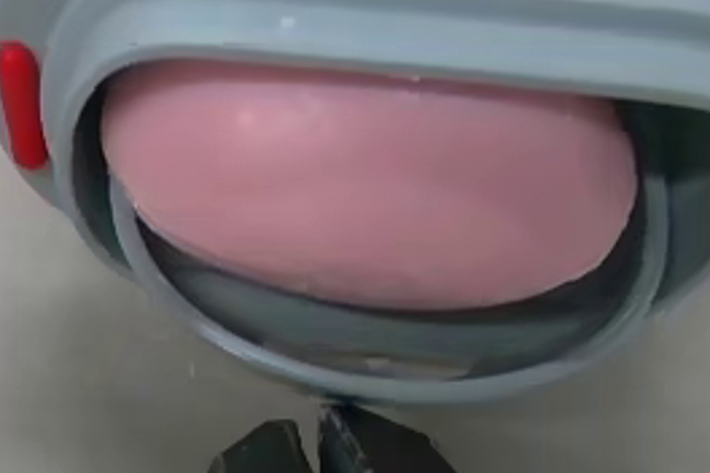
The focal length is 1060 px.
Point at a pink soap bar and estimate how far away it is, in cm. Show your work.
Pixel: (340, 186)
Opposite edges: (112, 168), (629, 213)
Span in pixels = sqrt((629 - 112)^2 + (213 - 168)^2) = 519 px
Physical span: about 4.3 cm
Depth = focal length * physical span / span in pixels = 1060 * 4.3 / 519 = 8.8 cm
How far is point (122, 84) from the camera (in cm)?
8.7
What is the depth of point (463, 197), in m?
0.083
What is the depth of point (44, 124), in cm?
9.1
